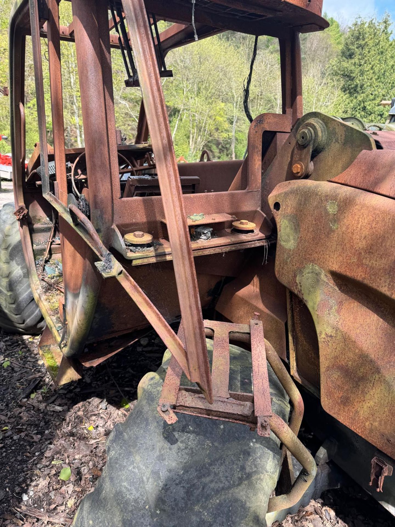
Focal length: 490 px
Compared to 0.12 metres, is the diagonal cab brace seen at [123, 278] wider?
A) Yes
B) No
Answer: B
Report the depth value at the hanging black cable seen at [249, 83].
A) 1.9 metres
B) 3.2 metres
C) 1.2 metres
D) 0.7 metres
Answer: B
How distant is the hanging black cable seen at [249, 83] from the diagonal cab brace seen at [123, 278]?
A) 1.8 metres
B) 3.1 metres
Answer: A
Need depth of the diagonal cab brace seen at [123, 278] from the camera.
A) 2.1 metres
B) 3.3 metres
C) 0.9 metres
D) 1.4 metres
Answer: A
